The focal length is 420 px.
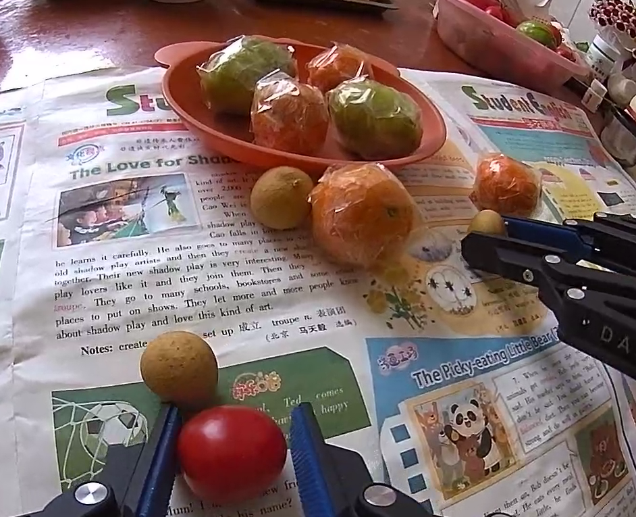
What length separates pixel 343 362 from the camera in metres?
0.146

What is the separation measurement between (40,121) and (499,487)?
0.284 metres

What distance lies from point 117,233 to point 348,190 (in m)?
0.093

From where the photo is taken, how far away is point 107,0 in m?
0.351

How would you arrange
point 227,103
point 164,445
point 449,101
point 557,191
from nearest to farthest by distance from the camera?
point 164,445, point 227,103, point 557,191, point 449,101

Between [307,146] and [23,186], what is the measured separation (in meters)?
0.136

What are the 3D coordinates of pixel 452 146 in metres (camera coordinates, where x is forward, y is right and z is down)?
(0.271, 0.094, -0.078)

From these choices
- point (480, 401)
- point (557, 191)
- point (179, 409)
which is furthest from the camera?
point (557, 191)

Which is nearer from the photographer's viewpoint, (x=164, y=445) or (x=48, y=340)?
(x=164, y=445)

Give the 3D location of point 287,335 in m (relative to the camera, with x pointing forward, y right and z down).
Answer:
(0.147, -0.011, 0.027)

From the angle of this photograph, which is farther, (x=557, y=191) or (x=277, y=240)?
(x=557, y=191)

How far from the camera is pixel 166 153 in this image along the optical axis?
0.192m

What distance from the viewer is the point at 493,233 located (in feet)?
0.632

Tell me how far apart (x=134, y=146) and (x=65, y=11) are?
29.5cm

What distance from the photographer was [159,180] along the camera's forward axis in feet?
0.589

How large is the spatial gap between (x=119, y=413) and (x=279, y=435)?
0.052 m

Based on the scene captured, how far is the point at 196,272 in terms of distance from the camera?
15.3 centimetres

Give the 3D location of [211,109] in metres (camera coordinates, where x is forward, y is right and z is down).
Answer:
(0.207, -0.053, -0.080)

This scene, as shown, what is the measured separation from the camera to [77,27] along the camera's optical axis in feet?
0.963

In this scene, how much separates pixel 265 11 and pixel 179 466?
0.418 metres

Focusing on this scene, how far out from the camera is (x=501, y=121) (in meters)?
0.329

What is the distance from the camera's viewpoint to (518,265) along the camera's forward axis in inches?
6.55

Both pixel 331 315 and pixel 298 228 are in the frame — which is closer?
pixel 331 315
